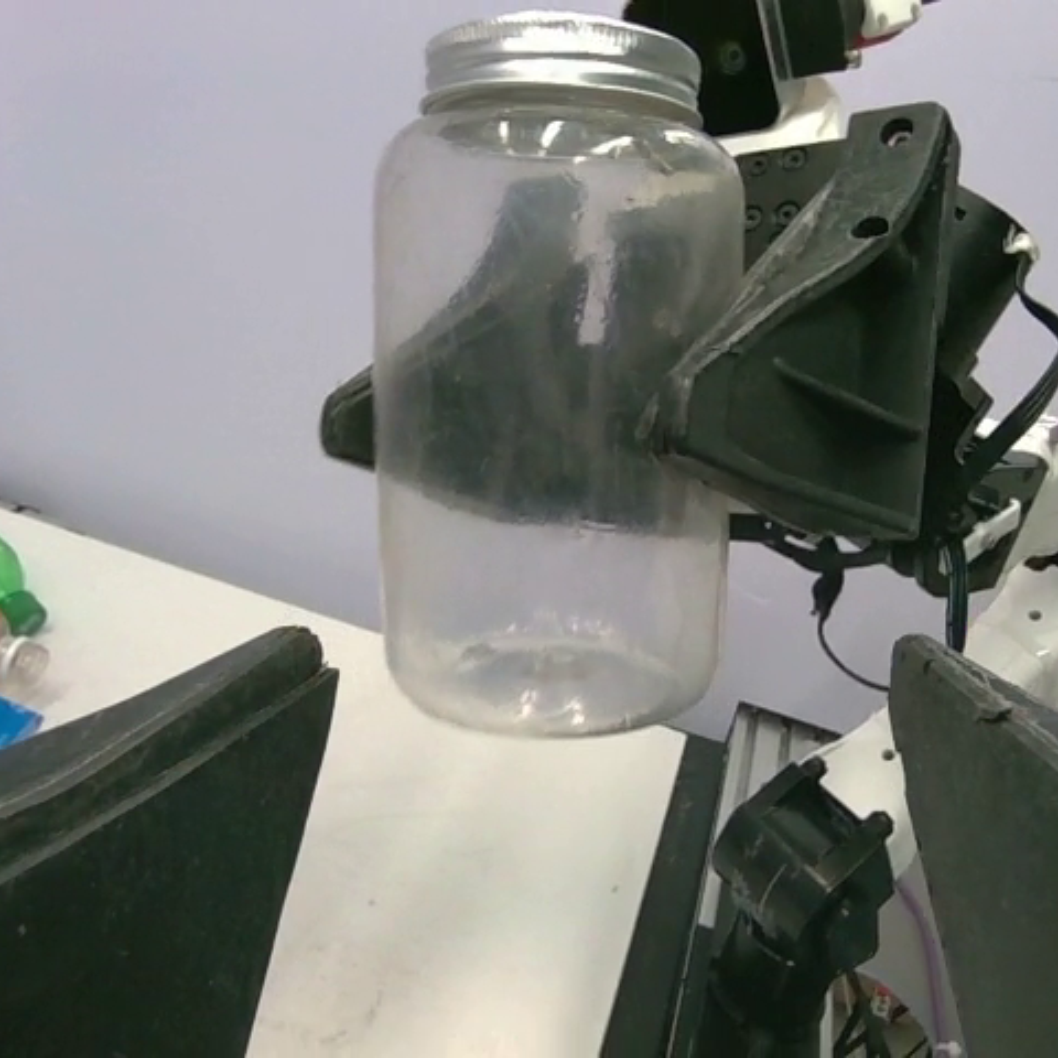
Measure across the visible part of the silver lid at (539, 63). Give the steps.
Real span ≈ 4.8 cm
Edge pixels: (426, 58), (697, 70)
Apparent span = √((697 - 426)² + (70 - 58)²) = 271 px
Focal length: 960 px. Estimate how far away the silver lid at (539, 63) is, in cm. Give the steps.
Distance = focal length × real span / apparent span = 960 × 4.8 / 271 = 17.0 cm
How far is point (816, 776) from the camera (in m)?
0.498
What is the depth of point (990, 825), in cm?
10.6
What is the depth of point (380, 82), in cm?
70.9
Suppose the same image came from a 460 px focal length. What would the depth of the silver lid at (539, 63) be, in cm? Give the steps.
Distance = focal length × real span / apparent span = 460 × 4.8 / 271 = 8.1 cm
